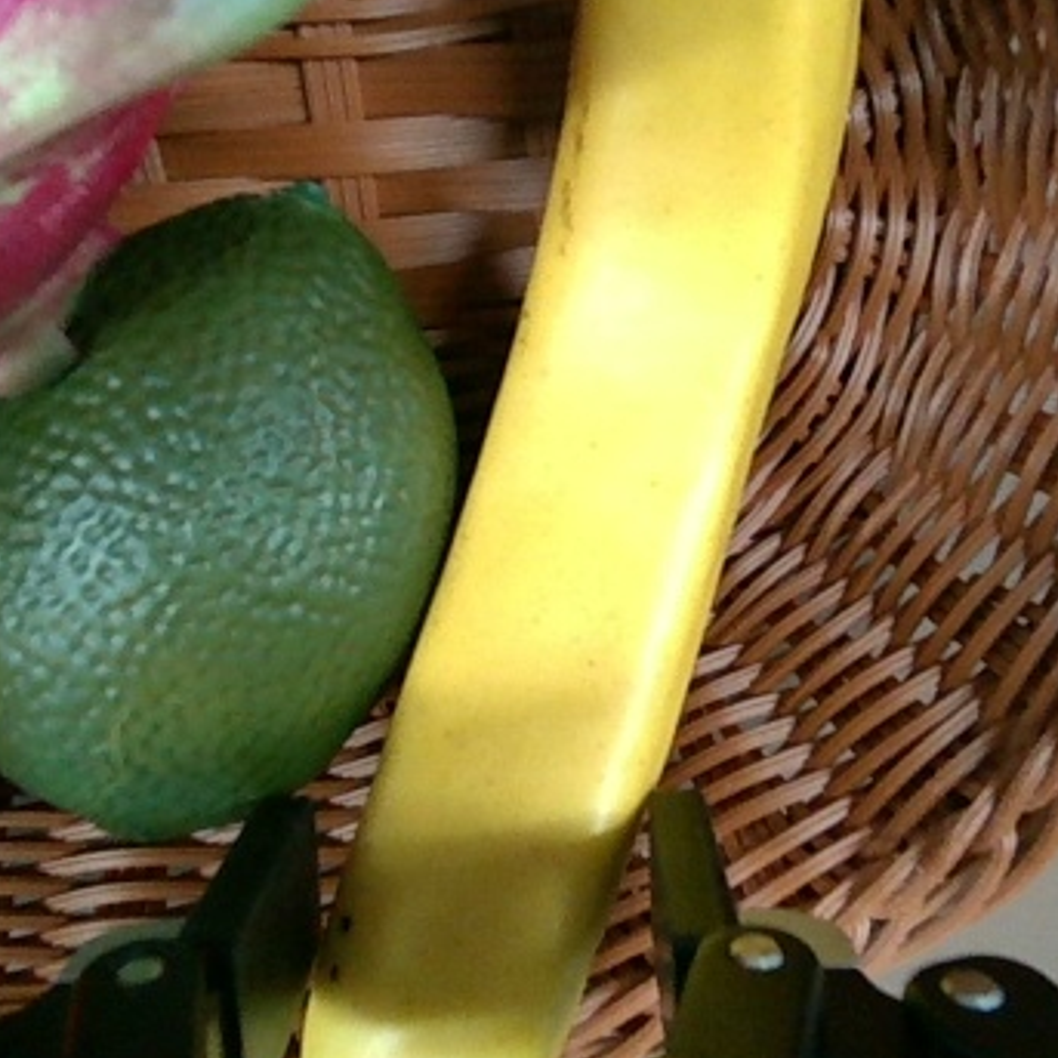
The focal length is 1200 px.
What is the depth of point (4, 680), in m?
0.138
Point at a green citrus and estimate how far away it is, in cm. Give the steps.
Position in the image: (198, 550)
Edge pixels: (49, 383), (385, 684)
Apparent size = √((385 − 49)² + (684 − 383)²) = 451 px
Actual size ≈ 5.5 cm
Distance from the camera = focal length × actual size ÷ apparent size = 1200 × 5.5 ÷ 451 = 14.6 cm
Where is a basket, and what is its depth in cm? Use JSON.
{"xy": [985, 353], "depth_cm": 18.1}
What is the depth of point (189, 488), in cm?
13.6
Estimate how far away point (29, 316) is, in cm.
12.7
